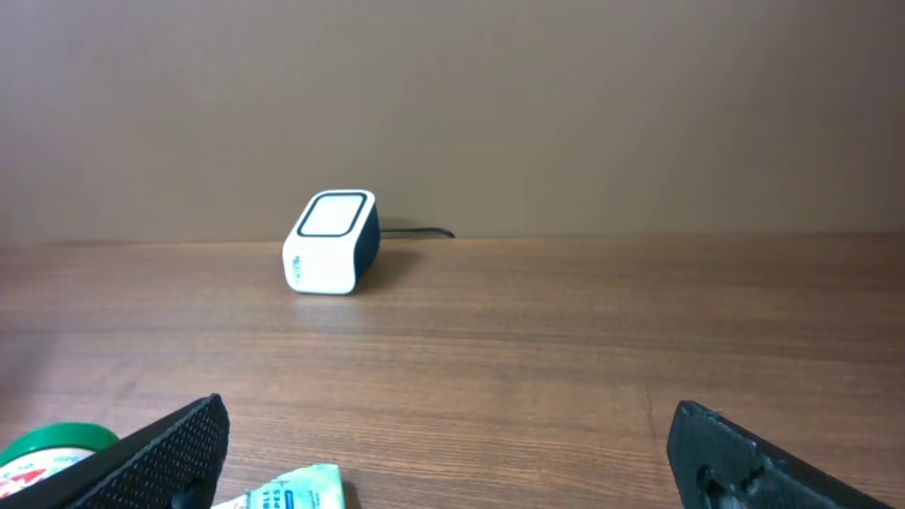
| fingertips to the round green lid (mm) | 295 |
